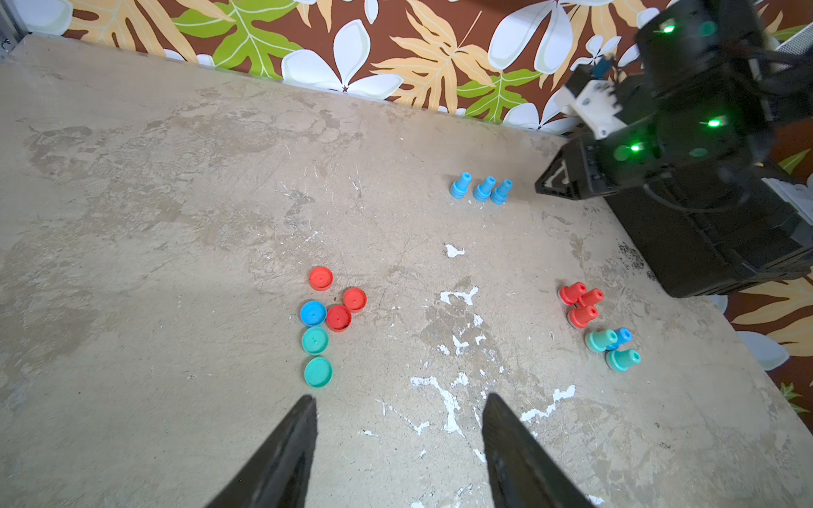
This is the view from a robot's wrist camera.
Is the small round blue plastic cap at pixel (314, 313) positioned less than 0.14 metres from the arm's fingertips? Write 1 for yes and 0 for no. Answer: 0
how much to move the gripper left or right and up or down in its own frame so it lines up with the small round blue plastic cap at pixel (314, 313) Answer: left 0.093 metres, down 0.104 metres
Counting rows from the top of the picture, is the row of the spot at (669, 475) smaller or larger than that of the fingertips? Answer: larger
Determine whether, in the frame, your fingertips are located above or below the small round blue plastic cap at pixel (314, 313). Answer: below
